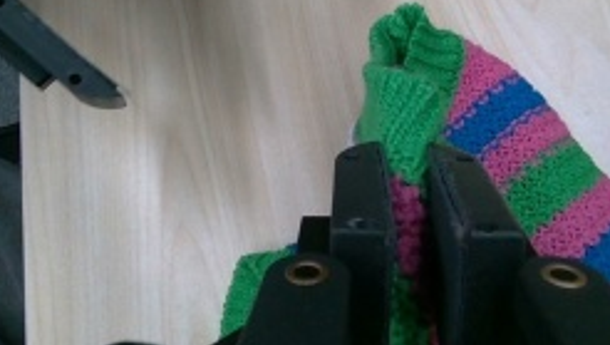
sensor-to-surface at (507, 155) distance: 17.8 centimeters.
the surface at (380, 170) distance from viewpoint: 9.5 centimeters.
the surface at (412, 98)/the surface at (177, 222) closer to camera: The surface at (412, 98).
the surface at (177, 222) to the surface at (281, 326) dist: 17.4 centimeters.
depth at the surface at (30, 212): 24.2 centimeters.
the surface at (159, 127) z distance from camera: 24.3 centimeters.
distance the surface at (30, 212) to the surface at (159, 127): 6.5 centimeters.
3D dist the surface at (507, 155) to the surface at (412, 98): 6.6 centimeters.
